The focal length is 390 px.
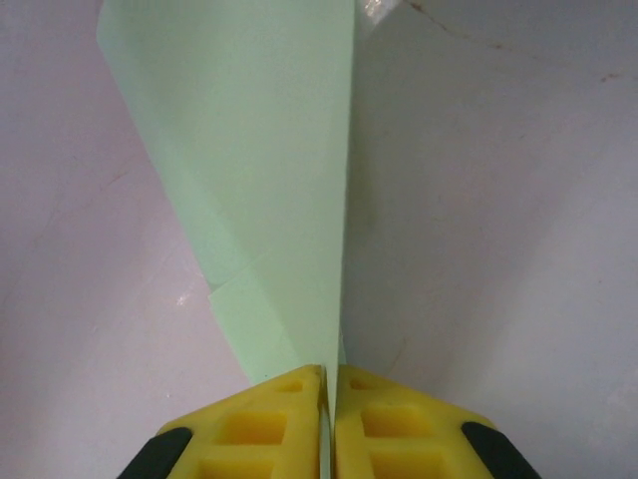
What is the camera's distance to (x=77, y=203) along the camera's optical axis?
0.14 metres

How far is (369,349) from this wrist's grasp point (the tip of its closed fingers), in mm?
16

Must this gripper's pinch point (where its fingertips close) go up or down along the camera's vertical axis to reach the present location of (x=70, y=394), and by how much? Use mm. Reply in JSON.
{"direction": "down", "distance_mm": 21}

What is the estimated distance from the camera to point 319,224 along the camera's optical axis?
0.357 ft

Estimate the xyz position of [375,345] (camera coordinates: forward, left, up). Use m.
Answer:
(0.102, -0.015, -0.028)

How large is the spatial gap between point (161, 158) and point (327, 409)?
9.4 centimetres

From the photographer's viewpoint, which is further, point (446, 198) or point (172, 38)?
point (172, 38)

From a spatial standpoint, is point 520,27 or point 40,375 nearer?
point 520,27

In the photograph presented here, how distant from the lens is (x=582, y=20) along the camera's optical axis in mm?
89

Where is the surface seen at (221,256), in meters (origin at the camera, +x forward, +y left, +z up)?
(0.119, 0.030, -0.005)

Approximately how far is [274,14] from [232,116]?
0.03 m

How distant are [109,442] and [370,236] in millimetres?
114

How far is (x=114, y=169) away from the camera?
135mm

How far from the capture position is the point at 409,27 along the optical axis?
10.2 cm

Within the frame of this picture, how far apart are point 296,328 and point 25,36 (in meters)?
0.16

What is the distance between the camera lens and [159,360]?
4.97 inches

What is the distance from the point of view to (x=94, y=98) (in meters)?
0.14

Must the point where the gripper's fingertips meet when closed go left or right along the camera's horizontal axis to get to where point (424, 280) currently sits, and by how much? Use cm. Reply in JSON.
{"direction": "right", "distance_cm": 2.5}

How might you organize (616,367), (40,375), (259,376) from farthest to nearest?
(40,375), (259,376), (616,367)

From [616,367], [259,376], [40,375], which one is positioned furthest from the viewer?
[40,375]

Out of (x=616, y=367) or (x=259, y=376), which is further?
(x=259, y=376)

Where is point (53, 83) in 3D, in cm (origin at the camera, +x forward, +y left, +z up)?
(14.6, 10.1, 5.9)

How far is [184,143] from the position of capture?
124mm

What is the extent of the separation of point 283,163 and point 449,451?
0.270ft

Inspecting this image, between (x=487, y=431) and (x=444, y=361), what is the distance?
35 mm

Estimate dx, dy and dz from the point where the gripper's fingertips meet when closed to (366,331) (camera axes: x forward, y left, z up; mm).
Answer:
(10, -11, 10)

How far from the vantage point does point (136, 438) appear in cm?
12.9
